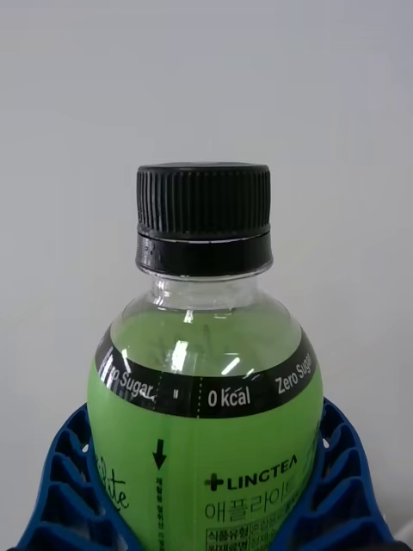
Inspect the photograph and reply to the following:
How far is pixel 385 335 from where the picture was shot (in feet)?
0.803

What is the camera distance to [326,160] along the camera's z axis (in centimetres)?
25.1

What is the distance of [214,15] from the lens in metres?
0.262

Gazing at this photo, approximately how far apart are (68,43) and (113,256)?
186mm

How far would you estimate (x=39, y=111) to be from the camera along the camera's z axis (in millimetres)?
310

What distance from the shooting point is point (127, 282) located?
1.018 ft

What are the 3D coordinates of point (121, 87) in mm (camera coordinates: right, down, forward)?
(-70, -158, 280)

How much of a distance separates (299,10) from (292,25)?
0.011 metres

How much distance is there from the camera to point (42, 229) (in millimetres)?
340

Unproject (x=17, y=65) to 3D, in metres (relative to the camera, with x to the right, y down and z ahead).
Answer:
(-0.173, -0.195, 0.309)

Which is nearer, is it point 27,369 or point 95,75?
point 95,75

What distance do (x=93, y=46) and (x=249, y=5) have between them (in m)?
0.131

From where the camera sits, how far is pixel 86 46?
0.923 ft

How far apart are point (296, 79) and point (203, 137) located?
8.1cm

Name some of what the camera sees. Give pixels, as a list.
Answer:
- green bottle [207, 413]

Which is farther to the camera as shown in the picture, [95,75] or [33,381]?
[33,381]

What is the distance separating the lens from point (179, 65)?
27.0 cm
